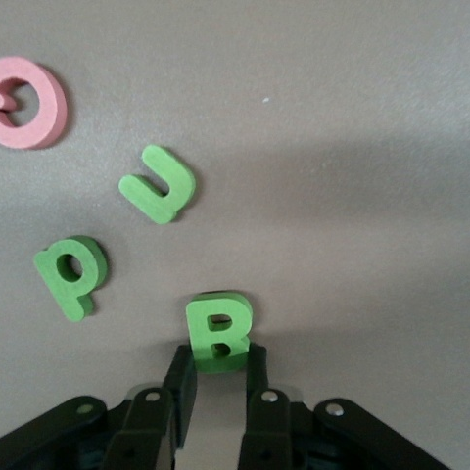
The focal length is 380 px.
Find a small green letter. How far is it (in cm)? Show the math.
Position in the image: (70, 288)
Edges: (51, 291), (105, 259)
Apparent size = √((105 - 51)² + (291 - 259)²) = 63 px
Physical size ≈ 2.6 cm
Depth = focal length · physical size / apparent size = 380 · 2.6 / 63 = 15.7 cm
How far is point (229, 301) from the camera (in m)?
0.148
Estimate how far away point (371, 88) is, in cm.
14.0
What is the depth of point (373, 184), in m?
0.146
